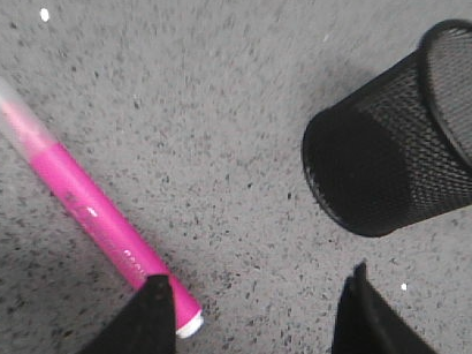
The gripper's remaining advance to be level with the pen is 11.6 cm.
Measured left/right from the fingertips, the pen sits 7.1 cm to the left.
